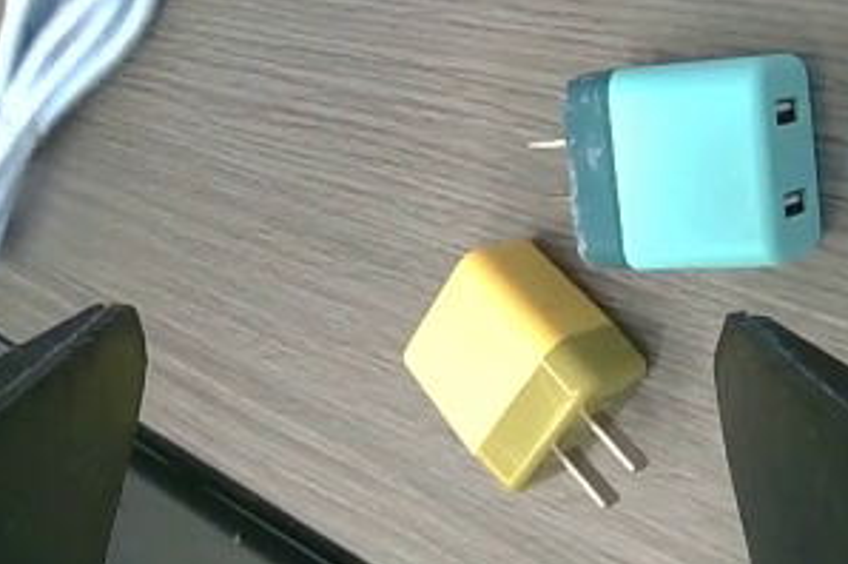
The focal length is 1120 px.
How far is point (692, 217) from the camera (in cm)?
21.5
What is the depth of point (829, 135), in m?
0.223
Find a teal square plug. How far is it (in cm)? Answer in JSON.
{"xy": [690, 152], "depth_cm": 21.3}
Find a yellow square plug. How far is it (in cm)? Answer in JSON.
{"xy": [513, 351], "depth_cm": 24.9}
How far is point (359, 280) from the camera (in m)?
0.318
